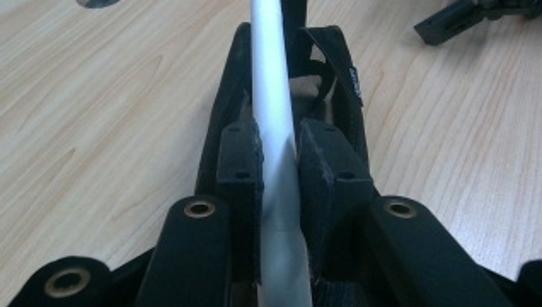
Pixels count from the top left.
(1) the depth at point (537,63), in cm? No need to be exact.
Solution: 28 cm
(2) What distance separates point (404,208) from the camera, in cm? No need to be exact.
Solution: 8 cm
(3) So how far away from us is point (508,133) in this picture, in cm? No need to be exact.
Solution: 25 cm
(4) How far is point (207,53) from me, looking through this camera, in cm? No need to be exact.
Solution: 29 cm
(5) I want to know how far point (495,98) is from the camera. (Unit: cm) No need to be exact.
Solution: 27 cm
